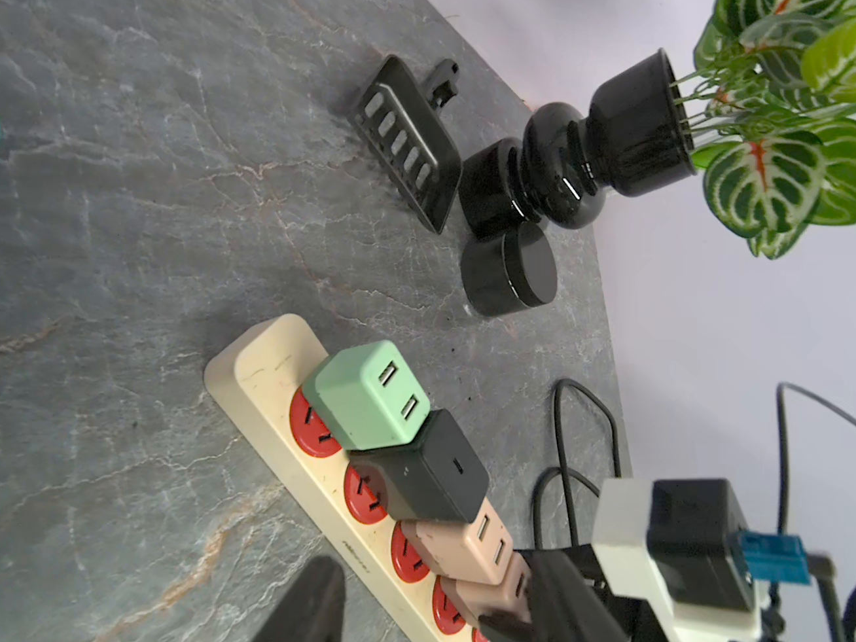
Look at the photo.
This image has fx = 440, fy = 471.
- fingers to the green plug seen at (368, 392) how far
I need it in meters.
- Close to 0.09 meters.
